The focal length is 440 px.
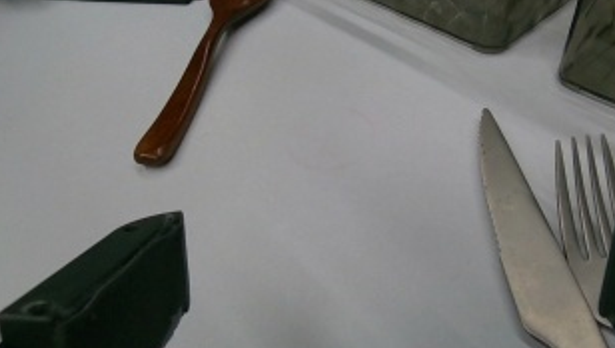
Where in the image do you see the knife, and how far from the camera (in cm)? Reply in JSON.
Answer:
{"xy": [534, 277], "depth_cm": 13.0}

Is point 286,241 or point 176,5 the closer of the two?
point 286,241

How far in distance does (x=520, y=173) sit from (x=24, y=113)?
25.2cm

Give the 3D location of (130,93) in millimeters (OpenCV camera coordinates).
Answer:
(-94, -43, 245)

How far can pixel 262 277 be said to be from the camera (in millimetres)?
154

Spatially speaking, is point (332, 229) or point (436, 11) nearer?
point (332, 229)

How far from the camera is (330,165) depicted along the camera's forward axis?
182 mm

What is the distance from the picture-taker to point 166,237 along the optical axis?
3.10 inches

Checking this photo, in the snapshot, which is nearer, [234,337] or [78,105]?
[234,337]

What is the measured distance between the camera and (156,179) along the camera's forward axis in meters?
0.20

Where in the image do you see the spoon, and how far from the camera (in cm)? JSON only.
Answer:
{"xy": [198, 65], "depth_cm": 23.6}

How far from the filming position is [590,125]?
0.558ft

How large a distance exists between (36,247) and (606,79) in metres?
0.24

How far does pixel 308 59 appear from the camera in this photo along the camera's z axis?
23.6 centimetres

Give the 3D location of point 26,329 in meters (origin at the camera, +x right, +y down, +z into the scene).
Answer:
(-0.034, 0.019, 0.056)

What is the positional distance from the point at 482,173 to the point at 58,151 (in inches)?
7.78

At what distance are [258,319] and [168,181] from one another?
81 millimetres

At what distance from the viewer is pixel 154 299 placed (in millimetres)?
75

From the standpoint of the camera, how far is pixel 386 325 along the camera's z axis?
0.13 meters
